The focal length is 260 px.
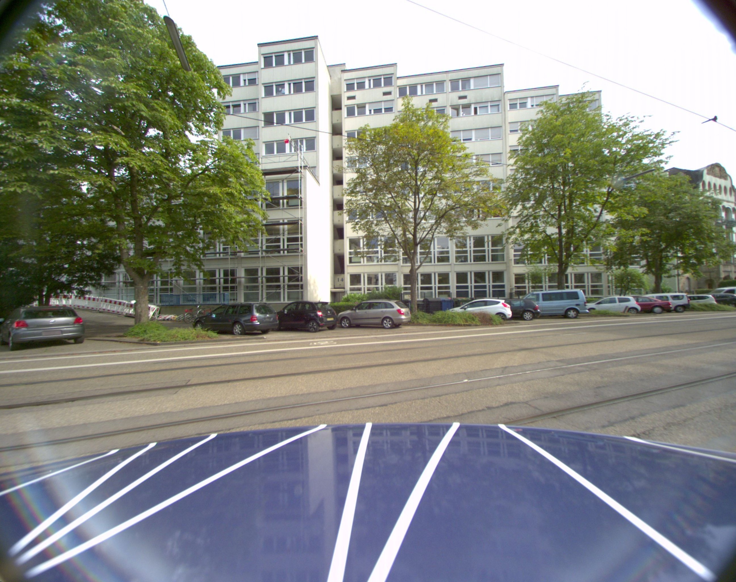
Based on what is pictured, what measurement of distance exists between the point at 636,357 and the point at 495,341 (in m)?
4.41

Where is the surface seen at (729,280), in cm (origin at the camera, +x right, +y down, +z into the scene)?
(4948, -179, 3555)

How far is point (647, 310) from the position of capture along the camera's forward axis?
20638 millimetres

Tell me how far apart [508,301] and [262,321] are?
24198 millimetres

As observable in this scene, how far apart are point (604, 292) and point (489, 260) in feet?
53.0

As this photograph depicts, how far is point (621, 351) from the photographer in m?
8.67

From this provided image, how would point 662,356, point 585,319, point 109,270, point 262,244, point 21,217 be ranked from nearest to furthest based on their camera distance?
point 662,356
point 21,217
point 109,270
point 585,319
point 262,244

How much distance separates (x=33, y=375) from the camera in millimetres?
6245

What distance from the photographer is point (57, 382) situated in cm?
556

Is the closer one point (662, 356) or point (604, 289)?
point (662, 356)

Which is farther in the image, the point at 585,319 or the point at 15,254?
the point at 585,319

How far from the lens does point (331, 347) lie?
28.7 feet

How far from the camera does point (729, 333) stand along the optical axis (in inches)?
496

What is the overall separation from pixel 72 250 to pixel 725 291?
204 feet

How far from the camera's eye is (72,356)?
8362 millimetres

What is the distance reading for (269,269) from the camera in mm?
22120

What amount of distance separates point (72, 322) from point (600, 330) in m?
24.8

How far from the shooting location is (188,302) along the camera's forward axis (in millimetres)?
19282

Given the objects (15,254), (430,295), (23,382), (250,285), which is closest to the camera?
(23,382)

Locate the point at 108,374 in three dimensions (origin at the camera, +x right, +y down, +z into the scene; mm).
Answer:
(-6258, 1918, 6201)

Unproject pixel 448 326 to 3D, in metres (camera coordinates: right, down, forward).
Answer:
(4.33, 1.76, 14.09)

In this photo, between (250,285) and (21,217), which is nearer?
(21,217)

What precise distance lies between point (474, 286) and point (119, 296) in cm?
3256
